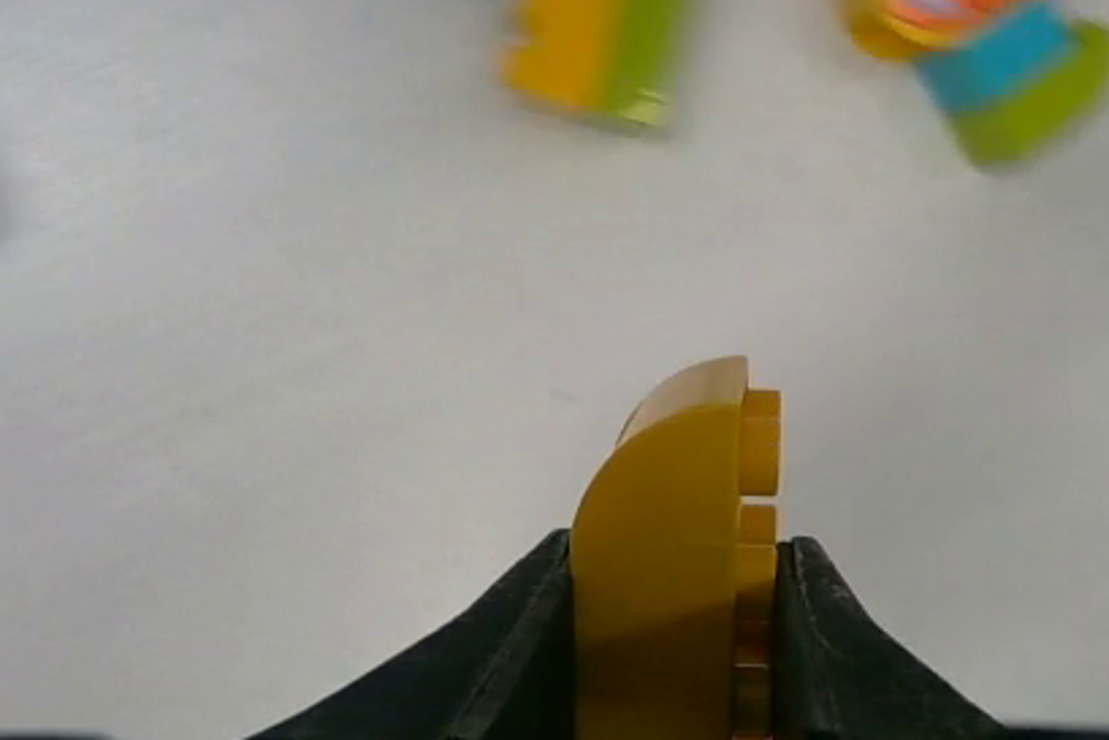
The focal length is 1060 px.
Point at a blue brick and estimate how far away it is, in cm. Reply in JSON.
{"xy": [1026, 42], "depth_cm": 30.5}
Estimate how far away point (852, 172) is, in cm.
33.1
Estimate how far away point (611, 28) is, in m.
0.275
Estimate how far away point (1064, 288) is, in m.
0.357
